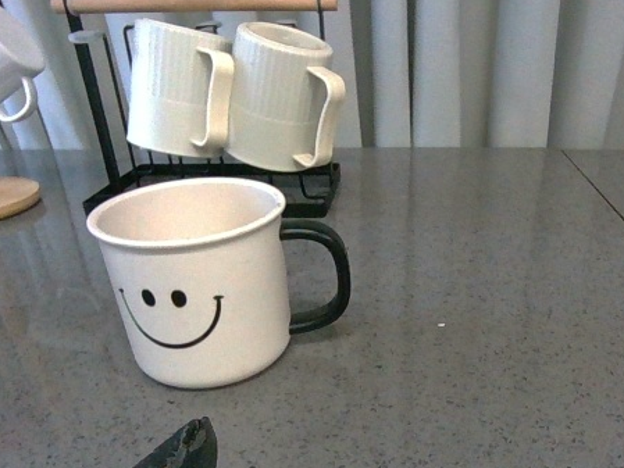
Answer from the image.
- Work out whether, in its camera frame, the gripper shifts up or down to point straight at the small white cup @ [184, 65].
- up
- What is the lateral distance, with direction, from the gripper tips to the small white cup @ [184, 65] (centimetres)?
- left: 16.0 cm
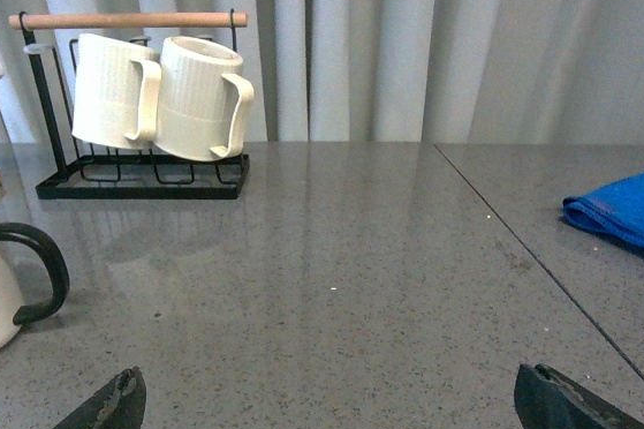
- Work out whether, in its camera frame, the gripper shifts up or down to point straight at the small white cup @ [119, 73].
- up
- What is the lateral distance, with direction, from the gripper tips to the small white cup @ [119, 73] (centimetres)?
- left: 15.9 cm
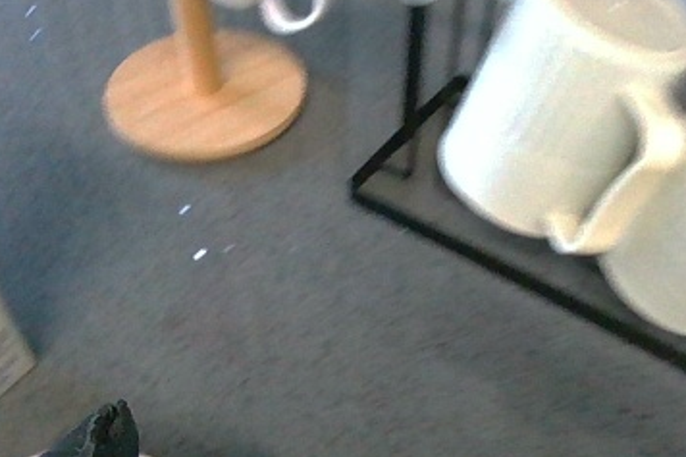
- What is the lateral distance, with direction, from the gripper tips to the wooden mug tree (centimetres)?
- left: 11.2 cm
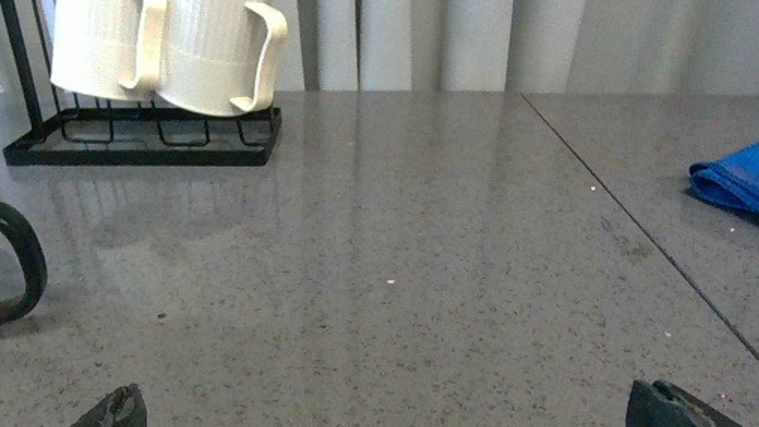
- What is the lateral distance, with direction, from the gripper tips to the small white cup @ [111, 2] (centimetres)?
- left: 15.9 cm
